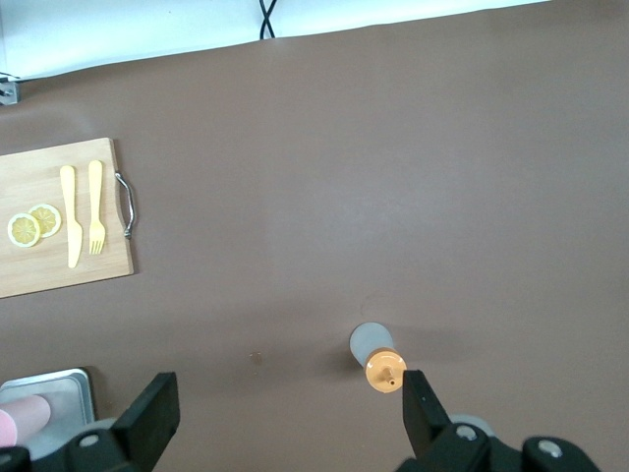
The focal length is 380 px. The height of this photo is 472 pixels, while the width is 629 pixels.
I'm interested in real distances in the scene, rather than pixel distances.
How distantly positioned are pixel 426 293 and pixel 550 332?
0.222 m

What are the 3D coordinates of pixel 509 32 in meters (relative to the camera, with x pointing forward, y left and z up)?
(0.657, -0.336, 0.357)

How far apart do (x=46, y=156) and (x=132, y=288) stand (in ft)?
0.906

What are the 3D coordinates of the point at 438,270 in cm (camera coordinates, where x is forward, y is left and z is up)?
(64.8, -20.8, -5.7)

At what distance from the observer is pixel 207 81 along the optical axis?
26.22 inches

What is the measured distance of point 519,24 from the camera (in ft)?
2.154

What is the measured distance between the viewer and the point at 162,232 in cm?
65.8

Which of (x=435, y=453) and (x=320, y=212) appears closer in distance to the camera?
(x=435, y=453)

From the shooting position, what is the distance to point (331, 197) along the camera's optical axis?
655 millimetres

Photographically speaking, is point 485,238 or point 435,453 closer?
point 435,453

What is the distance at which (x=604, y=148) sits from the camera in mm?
648

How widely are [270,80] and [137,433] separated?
644 mm

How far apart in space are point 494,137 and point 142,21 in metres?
0.650

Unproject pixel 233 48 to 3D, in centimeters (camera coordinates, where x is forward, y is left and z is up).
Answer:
(66.7, 14.7, 33.3)

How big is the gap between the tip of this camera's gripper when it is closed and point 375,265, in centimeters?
49.9

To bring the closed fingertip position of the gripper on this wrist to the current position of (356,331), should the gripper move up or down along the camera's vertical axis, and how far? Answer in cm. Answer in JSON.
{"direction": "down", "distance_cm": 9.9}

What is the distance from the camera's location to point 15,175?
25.92 inches

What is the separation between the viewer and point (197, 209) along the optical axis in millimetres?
659

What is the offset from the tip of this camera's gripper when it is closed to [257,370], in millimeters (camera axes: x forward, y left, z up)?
(484, 90, -166)

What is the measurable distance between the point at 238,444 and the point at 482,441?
64.6cm

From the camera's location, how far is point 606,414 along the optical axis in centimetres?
63.4

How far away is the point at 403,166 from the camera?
2.147ft

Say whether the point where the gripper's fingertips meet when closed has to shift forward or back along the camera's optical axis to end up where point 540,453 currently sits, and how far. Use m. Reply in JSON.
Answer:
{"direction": "back", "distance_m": 0.071}

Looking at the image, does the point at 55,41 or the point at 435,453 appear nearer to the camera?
the point at 435,453

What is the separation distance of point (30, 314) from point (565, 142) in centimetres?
97.4
